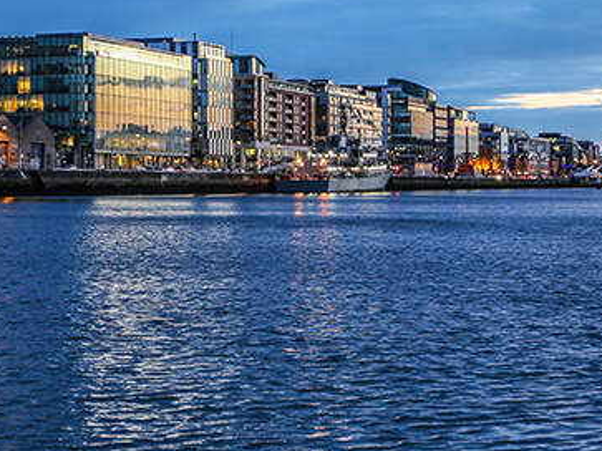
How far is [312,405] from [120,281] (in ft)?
70.7

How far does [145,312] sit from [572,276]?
18.5 m

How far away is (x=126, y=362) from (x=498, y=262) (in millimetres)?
29747

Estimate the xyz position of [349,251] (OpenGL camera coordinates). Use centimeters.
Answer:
(219, -117, -5719)

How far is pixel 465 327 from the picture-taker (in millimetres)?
27324

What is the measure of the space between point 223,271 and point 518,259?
46.6ft

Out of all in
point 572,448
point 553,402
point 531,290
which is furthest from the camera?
point 531,290

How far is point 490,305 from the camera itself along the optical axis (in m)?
32.1

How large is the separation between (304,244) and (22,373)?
4202 cm

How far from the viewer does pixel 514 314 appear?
3019 centimetres

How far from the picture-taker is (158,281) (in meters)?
38.9

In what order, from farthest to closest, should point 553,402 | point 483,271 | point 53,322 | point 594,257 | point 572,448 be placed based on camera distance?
point 594,257, point 483,271, point 53,322, point 553,402, point 572,448

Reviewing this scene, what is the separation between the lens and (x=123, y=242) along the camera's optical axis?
197 feet

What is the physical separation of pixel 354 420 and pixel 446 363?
5.38 m

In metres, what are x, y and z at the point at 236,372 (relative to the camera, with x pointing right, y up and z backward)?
(-1.08, -2.44, -20.81)

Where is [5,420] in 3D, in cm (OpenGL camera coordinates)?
(-391, -258, -1652)

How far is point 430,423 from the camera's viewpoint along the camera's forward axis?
54.2 feet

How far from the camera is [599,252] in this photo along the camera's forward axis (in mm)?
57490

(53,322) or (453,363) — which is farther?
(53,322)

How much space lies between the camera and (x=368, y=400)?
18305 millimetres

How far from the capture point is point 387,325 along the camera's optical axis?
2772 cm

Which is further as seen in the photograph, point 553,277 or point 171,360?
point 553,277

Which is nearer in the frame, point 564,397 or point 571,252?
point 564,397
